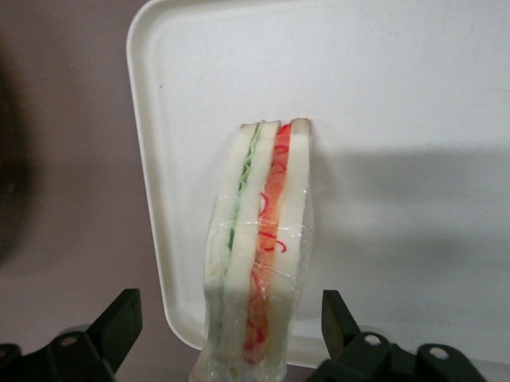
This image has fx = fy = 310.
To grasp the sandwich located at (259, 255), the jaws have to slide right.
Looking through the camera, the sandwich located at (259, 255) is about 15 cm away.
